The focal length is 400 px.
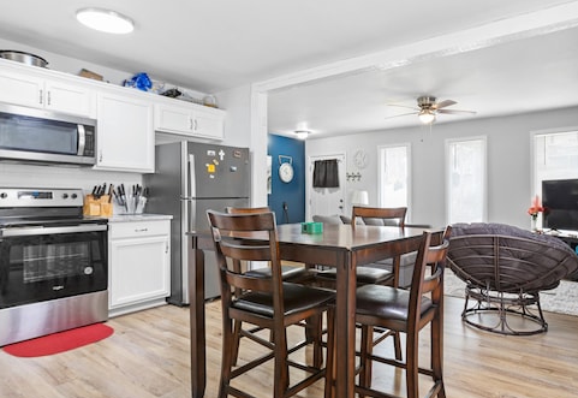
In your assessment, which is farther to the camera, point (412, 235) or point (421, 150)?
point (421, 150)

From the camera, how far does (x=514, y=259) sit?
9.80 feet

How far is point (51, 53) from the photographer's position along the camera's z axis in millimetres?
3830

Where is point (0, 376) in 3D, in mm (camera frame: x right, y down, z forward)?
(-1740, 1082, 2493)

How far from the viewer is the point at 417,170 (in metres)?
7.34

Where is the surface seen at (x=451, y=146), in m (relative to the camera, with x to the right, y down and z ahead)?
(2.89, -0.94, 6.92)

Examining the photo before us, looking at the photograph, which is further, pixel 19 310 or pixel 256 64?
pixel 256 64

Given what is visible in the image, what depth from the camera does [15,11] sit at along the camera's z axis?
3044mm

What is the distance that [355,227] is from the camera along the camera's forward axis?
2.49 m

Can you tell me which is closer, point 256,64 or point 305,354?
point 305,354

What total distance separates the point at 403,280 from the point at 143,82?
3.42 m

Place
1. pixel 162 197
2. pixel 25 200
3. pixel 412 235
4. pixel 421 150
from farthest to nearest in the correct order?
pixel 421 150, pixel 162 197, pixel 25 200, pixel 412 235

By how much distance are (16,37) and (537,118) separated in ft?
21.6

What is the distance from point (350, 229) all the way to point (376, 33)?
1746 mm

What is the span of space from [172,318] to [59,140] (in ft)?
5.94

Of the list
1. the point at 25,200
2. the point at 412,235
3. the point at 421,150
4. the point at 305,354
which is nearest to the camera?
the point at 412,235

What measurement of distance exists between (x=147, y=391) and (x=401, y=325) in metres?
1.53

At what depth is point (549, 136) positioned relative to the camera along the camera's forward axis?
5889mm

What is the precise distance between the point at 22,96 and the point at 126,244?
1.44 m

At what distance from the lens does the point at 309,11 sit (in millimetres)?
2906

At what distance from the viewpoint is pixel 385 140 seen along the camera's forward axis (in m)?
7.82

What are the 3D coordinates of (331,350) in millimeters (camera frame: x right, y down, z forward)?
(202, 721, 1847)

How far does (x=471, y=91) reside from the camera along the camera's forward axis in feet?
16.2
